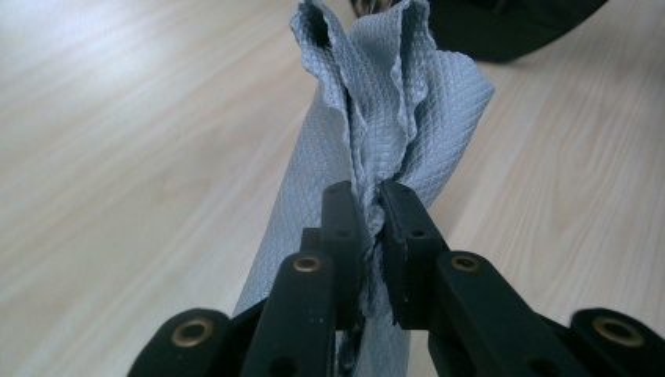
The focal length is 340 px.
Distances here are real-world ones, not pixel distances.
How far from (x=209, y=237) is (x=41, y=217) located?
8.0 centimetres

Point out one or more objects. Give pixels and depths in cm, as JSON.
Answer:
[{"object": "grey cloth", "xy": [392, 118], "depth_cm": 11.5}]

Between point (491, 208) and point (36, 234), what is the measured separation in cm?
23.0

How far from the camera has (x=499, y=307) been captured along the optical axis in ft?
0.193

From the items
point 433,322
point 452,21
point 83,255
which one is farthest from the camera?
point 452,21

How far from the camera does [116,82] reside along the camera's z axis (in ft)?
0.672

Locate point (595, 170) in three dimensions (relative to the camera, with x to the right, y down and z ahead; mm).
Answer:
(164, -11, 211)

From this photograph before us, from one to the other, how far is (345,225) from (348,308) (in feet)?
0.064

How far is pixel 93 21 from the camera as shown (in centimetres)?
22.8

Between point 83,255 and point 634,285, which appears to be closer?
point 83,255

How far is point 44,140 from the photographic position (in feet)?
0.595

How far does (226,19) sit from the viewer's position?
0.242 meters

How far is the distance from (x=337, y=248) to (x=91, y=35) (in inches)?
9.55

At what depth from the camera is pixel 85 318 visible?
14.3 centimetres

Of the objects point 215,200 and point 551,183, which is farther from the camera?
point 551,183

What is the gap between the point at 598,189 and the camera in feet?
0.671

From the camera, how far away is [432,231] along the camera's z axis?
7.9cm

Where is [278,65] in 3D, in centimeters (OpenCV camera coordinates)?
(-3.6, -8.2, 22.6)
